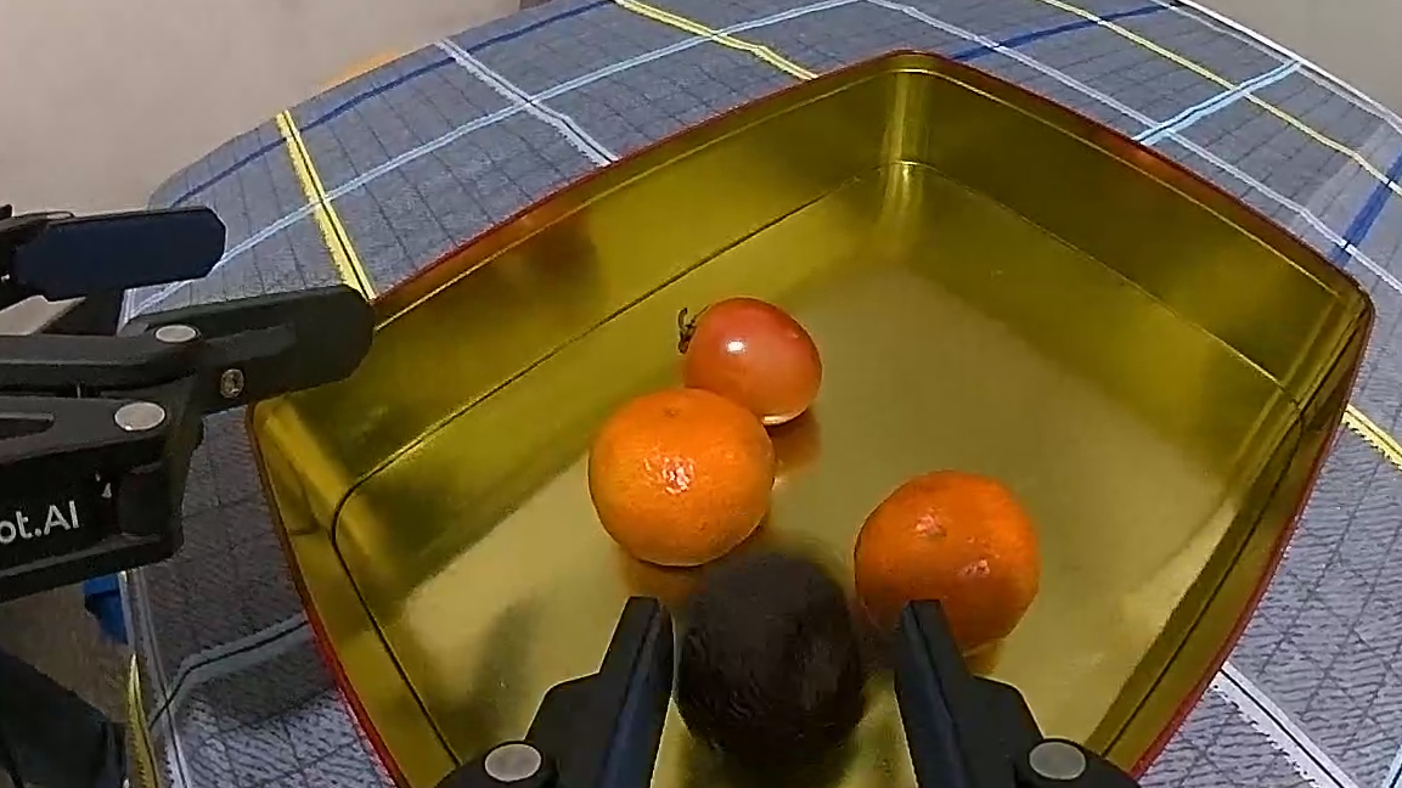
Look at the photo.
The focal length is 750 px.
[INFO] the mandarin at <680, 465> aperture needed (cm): 3.8
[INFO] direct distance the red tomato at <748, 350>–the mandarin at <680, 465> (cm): 3.8
